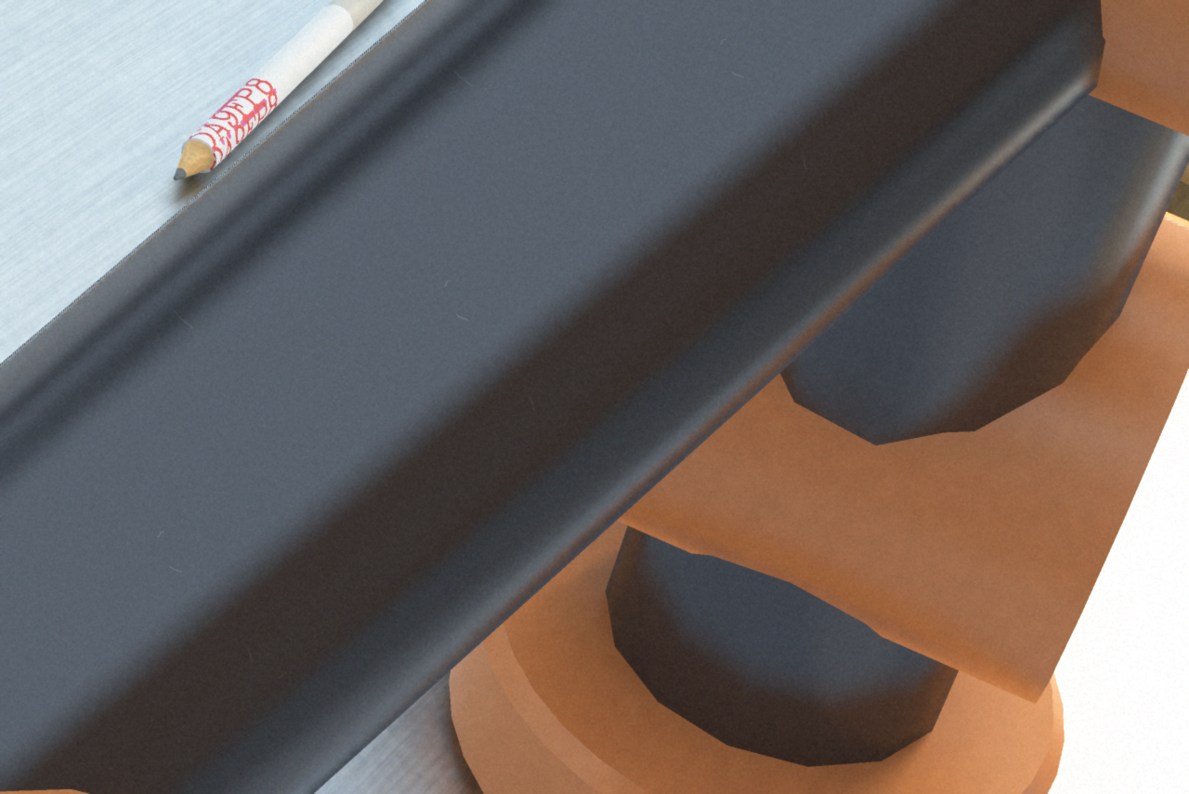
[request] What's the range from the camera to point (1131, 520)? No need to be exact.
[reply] 87 centimetres
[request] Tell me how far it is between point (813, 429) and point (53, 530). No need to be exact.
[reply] 22 centimetres
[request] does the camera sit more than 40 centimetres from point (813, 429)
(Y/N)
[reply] Y
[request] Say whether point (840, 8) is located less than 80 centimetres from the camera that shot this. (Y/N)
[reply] Y
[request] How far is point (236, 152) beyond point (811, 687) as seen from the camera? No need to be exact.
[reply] 20 centimetres
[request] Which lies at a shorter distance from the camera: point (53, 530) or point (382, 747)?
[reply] point (53, 530)
